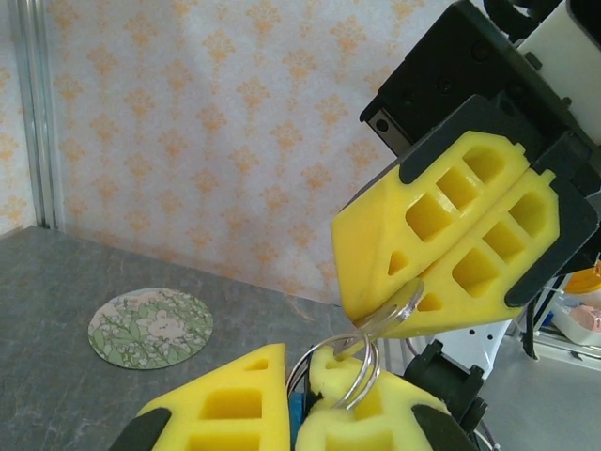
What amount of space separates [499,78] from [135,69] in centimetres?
69.8

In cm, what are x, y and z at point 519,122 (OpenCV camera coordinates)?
(6.5, -3.0, 10.7)

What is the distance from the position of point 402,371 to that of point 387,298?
1.849 ft

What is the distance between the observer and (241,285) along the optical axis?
0.71 metres

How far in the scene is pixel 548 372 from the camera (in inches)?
25.71

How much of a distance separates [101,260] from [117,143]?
23.2 cm

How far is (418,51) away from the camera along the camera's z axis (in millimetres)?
125

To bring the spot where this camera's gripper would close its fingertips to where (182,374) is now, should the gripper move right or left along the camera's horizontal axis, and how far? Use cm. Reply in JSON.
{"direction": "left", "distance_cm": 15.6}

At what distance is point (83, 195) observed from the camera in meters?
0.79

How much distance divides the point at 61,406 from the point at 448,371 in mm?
443

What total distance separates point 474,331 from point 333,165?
0.38 meters

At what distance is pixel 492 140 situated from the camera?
3.98 inches

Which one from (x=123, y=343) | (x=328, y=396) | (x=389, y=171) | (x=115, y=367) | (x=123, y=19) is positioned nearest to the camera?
(x=328, y=396)

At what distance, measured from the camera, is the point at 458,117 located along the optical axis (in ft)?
0.33

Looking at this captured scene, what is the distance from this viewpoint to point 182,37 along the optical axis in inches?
24.87

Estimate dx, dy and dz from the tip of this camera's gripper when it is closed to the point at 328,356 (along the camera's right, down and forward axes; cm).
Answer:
(0.6, -0.6, -1.1)

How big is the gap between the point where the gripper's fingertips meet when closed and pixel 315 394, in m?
0.03

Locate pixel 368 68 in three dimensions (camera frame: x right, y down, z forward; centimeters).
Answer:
(12.0, -26.2, 60.9)

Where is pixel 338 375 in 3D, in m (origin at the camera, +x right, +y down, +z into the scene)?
(0.009, 0.030, 0.074)

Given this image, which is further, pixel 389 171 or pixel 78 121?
pixel 78 121

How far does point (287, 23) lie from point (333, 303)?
21.46 inches

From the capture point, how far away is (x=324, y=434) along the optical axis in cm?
5.6

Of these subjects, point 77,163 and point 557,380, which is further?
point 77,163

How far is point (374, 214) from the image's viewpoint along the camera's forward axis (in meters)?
0.10

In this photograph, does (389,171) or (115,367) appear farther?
(115,367)

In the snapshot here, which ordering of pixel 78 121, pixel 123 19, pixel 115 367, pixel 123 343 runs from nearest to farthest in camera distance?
pixel 115 367, pixel 123 343, pixel 123 19, pixel 78 121

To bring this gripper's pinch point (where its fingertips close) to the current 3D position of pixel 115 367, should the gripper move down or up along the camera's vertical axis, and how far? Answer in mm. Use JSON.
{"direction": "down", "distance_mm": 155}
